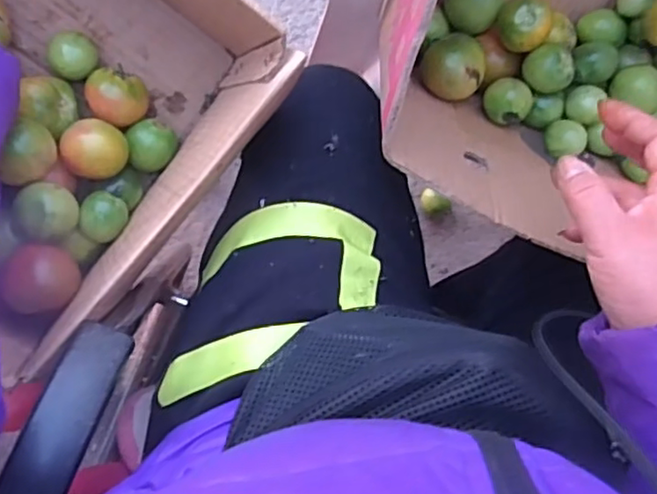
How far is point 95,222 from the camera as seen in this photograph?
47.3 cm

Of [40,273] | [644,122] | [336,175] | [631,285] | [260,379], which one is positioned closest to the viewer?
[631,285]

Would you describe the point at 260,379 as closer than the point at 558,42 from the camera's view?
Yes

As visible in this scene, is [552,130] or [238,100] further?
[552,130]

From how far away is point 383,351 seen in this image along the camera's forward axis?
383 millimetres

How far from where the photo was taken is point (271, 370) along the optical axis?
408mm

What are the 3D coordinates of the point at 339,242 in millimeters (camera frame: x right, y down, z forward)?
(8, -4, 475)

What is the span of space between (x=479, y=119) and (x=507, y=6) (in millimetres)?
89

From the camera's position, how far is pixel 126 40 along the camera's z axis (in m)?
0.527

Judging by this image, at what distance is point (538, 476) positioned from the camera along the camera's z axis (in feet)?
0.731

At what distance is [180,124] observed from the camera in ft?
1.799

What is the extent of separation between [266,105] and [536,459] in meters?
0.292

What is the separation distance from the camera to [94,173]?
47.9cm

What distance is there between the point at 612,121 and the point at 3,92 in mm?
370

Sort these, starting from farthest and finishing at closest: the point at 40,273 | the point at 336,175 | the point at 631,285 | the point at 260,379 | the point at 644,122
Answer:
the point at 336,175, the point at 40,273, the point at 260,379, the point at 644,122, the point at 631,285

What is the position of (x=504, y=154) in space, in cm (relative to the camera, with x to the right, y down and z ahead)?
(13.8, -7.3, 50.0)

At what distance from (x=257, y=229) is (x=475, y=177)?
0.165 metres

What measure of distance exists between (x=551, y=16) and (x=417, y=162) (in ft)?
0.618

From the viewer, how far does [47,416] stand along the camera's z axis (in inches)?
14.51

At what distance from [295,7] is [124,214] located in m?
0.633

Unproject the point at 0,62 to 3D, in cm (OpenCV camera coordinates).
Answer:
(-20.7, -11.7, 39.5)

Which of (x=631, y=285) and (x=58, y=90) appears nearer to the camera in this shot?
(x=631, y=285)

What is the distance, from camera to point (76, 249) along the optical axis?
49.5 cm
